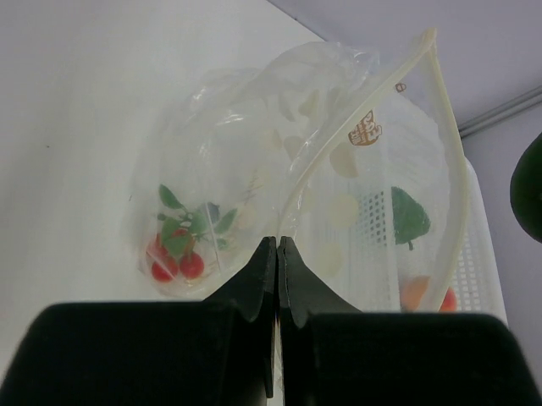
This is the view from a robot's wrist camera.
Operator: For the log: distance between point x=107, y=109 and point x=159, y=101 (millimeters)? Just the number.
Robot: 62
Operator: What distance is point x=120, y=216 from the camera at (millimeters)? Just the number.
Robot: 324
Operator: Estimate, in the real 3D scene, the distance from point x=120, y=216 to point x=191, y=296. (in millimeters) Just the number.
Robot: 108
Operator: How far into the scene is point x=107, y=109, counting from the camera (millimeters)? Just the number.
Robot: 350
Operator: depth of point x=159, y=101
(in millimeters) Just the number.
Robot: 389
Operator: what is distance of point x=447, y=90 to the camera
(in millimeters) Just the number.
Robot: 781
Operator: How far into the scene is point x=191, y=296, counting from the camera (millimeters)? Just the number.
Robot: 342
